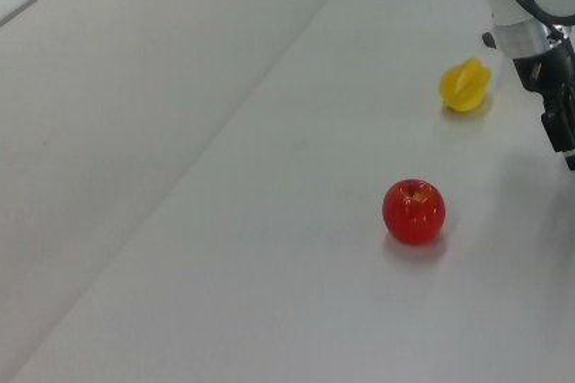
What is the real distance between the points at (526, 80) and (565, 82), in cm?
4.9
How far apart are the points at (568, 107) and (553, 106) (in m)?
0.029
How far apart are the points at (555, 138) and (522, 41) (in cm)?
13.2
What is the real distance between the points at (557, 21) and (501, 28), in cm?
12.4
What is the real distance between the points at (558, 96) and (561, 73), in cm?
3.0
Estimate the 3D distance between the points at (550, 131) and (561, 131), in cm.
1.4
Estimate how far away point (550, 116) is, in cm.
107.5
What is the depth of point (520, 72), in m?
1.101
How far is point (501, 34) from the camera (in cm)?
107.6
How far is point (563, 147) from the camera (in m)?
1.097
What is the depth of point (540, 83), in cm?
108.6
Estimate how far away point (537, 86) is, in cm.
109.0
